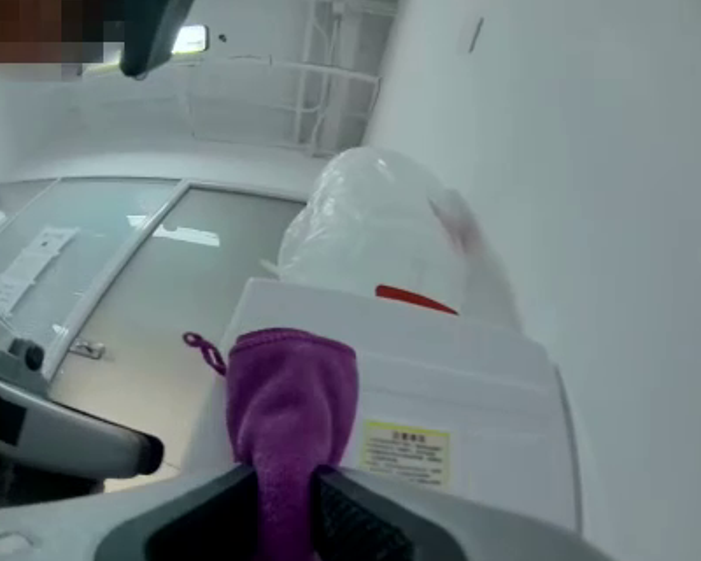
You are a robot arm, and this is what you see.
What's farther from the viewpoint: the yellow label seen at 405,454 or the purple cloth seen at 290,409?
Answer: the yellow label
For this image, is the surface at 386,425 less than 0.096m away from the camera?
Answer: no
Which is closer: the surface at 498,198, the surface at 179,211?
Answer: The surface at 498,198 sits closer.
